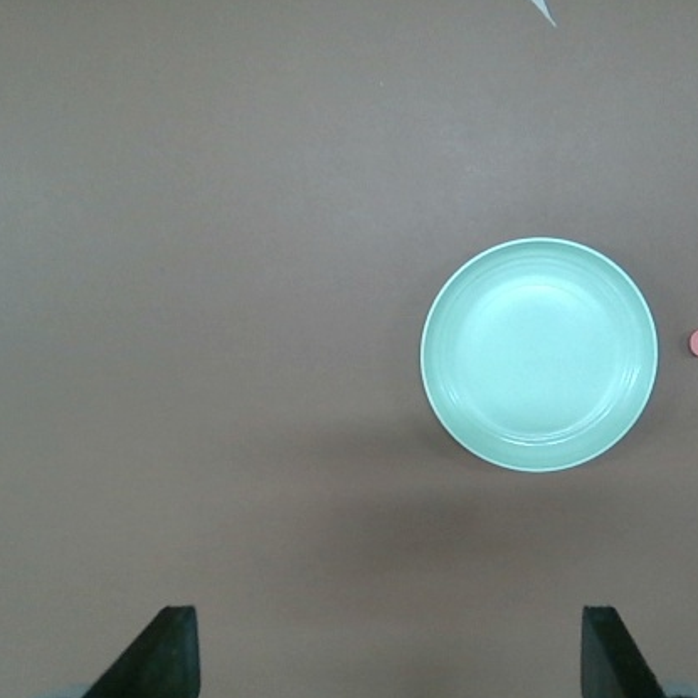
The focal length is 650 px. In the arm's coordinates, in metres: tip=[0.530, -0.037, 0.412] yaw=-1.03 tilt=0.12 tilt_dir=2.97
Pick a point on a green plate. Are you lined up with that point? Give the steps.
Green plate: pixel (537, 349)
Going straight down, the gripper lands at: (457, 362)
Offset right in the image ≈ 0.069 m
Offset up in the image ≈ 0.010 m
Image right, in the arm's axes = (cos(yaw), sin(yaw)) = (cos(-1.03), sin(-1.03)) = (0.515, -0.857)
Image up, in the arm's axes = (-sin(yaw), cos(yaw)) = (0.857, 0.515)
Move = offset right × image right + offset up × image up = 0.069 × (0.515, -0.857) + 0.010 × (0.857, 0.515) = (0.044, -0.054) m
Target = tip + move = (0.530, -0.037) + (0.044, -0.054) = (0.574, -0.091) m
Distance to move = √(0.044² + (-0.054)²) = 0.070 m
Lined up (within 0.02 m)? 0.070 ≥ 0.02, so no
